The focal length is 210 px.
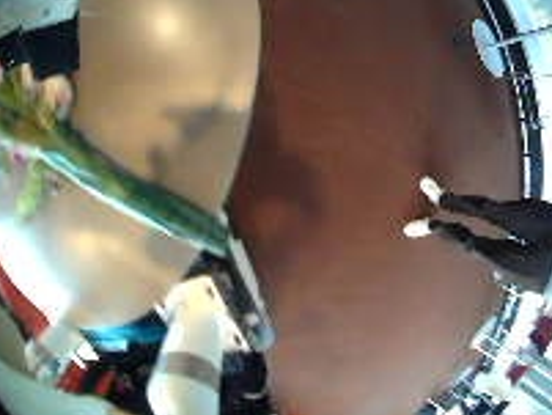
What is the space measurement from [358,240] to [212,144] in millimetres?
1120

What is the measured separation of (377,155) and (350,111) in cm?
29.8

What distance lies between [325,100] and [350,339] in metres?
1.636

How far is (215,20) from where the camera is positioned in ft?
0.622

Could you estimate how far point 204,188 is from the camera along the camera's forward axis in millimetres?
243

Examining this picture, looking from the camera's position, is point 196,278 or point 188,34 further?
point 196,278

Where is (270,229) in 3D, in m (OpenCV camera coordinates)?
(-0.030, 0.116, 1.086)

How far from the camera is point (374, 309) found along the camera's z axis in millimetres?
1314

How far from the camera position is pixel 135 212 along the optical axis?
21.0 cm

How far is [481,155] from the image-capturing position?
1.142m

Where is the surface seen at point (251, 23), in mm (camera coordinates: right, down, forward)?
(-38, -225, 195)

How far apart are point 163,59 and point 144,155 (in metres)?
0.122

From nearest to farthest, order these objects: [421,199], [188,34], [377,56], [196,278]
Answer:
[188,34]
[196,278]
[377,56]
[421,199]

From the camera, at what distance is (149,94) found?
0.683 ft

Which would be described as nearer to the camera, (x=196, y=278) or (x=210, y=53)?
(x=210, y=53)

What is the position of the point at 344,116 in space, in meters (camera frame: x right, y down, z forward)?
(0.362, -0.478, 0.985)

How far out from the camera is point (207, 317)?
0.346 metres

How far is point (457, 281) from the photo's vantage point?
4.581ft

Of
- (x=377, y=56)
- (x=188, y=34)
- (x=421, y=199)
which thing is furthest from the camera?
(x=421, y=199)

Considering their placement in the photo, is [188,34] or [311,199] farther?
[311,199]

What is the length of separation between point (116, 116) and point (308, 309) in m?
1.338

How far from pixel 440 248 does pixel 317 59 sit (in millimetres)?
1576

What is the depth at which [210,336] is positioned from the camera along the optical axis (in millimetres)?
313
